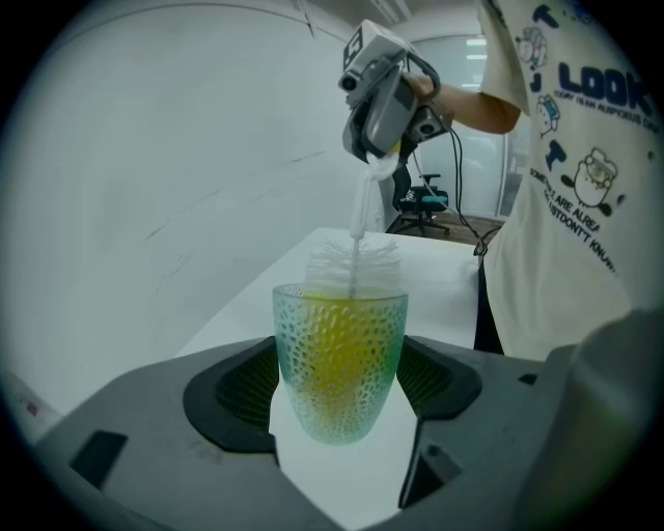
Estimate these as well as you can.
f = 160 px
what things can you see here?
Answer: a cup, a brush, a table, an office chair, a person and grippers
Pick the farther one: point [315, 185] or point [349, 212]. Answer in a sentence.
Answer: Point [349, 212] is deeper.
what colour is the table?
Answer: white
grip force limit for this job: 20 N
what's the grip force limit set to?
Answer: 20 N
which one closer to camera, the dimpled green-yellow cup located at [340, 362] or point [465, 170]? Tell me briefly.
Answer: Going with the dimpled green-yellow cup located at [340, 362].
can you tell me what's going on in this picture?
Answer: someone is using a hand-held gripper to hold a bottle brush in a dimpled cup, which is held between the jaws of another gripper.
